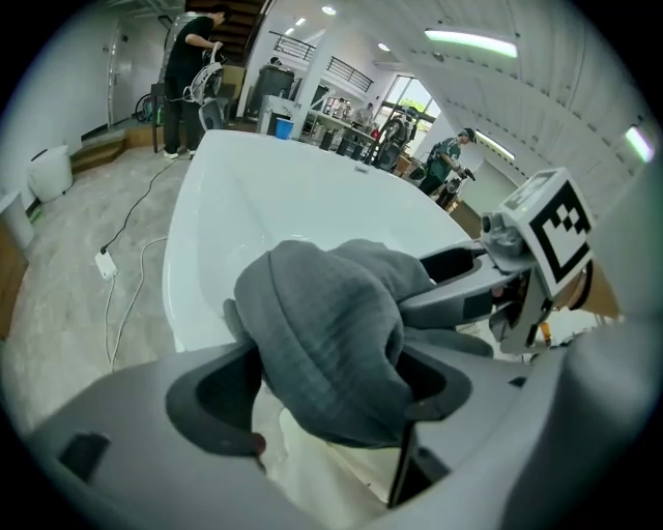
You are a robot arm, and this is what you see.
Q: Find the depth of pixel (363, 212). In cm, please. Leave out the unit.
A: 98.5
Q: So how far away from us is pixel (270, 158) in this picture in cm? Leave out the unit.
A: 50.8
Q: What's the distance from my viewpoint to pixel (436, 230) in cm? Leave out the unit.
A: 103.9
